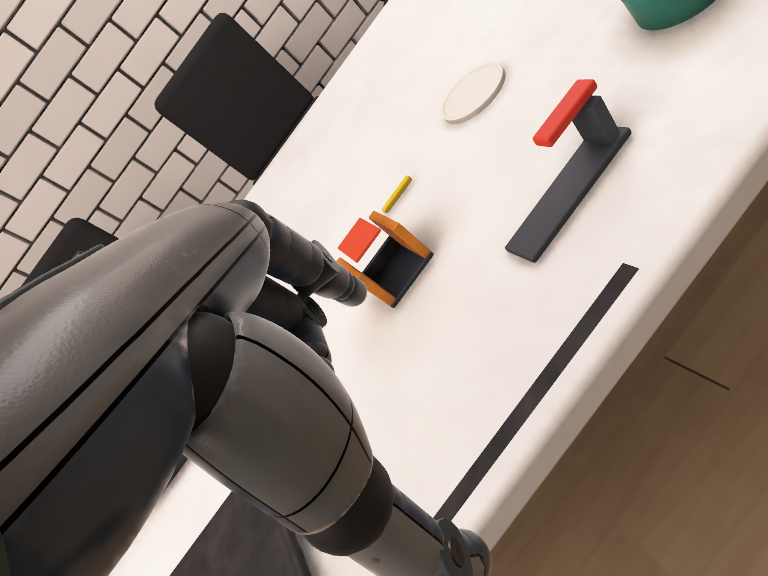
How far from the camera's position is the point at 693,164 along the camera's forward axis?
1.344ft

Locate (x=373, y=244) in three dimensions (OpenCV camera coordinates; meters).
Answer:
(-0.016, -0.068, 0.711)

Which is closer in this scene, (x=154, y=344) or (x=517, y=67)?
(x=154, y=344)

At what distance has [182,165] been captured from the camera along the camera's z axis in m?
2.375

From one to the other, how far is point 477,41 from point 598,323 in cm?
62.1

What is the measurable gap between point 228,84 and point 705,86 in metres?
1.814

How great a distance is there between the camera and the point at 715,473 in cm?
89.3

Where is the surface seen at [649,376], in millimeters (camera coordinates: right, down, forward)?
(618, 206, 1059)

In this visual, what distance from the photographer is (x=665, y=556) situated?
0.883 m

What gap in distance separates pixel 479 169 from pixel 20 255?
8.037 ft

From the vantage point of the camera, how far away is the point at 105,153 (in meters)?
2.203

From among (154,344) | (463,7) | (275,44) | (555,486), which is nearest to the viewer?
(154,344)

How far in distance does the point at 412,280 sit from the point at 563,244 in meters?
0.198

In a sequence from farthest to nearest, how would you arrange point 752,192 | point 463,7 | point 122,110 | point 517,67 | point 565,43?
point 122,110 → point 463,7 → point 517,67 → point 565,43 → point 752,192

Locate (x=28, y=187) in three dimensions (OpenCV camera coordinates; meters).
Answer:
(-1.651, -0.467, 2.112)

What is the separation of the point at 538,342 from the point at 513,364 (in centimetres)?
3.1

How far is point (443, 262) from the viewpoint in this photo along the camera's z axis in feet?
1.892

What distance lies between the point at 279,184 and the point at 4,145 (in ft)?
5.593

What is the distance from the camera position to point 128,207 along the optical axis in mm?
2329

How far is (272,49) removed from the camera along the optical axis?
237.7 centimetres

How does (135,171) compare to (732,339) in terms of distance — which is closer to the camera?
(732,339)

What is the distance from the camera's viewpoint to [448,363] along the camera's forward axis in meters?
0.490

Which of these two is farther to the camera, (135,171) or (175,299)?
(135,171)
